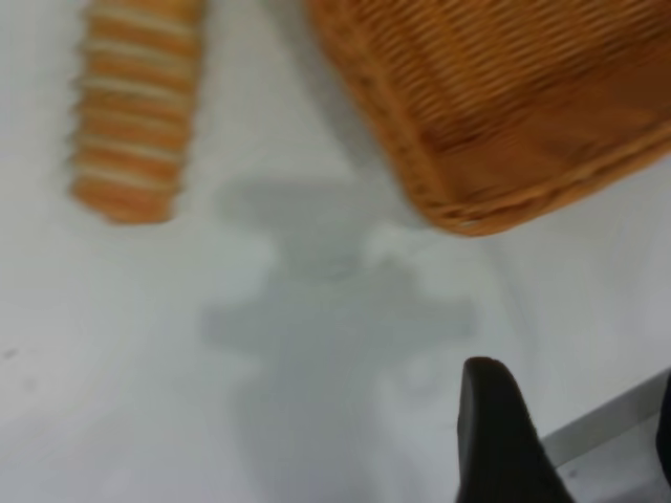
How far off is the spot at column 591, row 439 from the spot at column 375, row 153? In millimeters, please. ~223 millimeters
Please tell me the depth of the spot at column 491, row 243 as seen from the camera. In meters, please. About 0.391 meters from the camera.
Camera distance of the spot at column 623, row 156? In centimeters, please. The spot at column 623, row 156 sits about 29.8 centimeters away.
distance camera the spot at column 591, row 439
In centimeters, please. Somewhere near 40.4 centimeters.
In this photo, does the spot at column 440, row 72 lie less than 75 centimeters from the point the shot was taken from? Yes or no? Yes
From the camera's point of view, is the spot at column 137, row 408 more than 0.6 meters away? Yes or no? No
